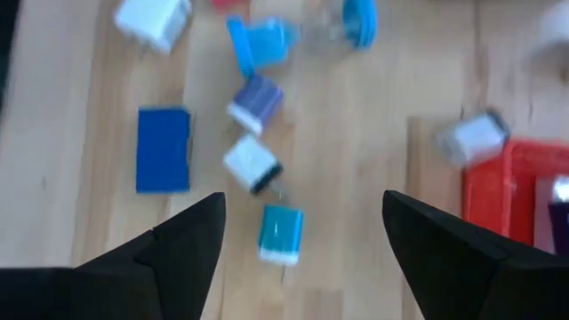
Q1. Would pulling the red tray at pixel (499, 186) to the left bring it closer to the centre of the photo?
A1. yes

Q2. In the camera view, which side of the white block at pixel (151, 20), left or right, faces away from the gripper?
A2. left

